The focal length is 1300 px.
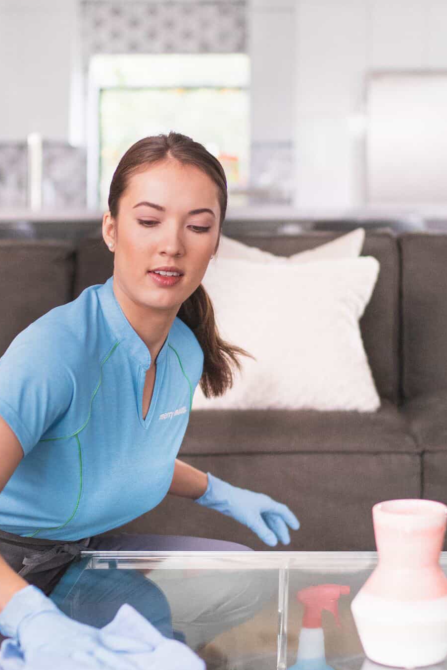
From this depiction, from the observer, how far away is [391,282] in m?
3.27

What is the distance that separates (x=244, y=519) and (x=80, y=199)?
728 centimetres

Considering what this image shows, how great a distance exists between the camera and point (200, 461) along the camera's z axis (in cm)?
261

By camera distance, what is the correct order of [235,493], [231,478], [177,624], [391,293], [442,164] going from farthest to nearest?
[442,164]
[391,293]
[231,478]
[235,493]
[177,624]

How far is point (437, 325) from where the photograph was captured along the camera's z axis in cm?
327

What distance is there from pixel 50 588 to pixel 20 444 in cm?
28

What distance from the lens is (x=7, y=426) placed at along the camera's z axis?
140cm

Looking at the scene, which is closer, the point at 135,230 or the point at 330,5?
the point at 135,230

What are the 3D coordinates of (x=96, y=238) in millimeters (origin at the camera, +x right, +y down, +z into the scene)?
(-330, -249, 3383)

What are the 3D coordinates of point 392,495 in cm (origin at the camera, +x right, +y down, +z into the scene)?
(34, 32, 260)

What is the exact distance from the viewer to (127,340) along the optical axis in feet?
5.41

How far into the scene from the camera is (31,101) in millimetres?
8725

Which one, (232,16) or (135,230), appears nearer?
(135,230)

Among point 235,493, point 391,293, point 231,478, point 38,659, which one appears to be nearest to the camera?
point 38,659

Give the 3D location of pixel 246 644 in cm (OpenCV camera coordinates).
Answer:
(3, 35, 144)

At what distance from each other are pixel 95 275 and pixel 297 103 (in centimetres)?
549

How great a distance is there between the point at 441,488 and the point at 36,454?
47.6 inches

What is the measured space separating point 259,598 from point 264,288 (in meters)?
1.50

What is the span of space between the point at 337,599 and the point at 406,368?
5.65 ft

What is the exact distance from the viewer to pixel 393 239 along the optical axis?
3.35m

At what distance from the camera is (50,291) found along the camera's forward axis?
3.26 meters

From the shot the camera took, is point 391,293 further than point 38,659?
Yes

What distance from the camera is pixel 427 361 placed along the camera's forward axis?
3.26 m
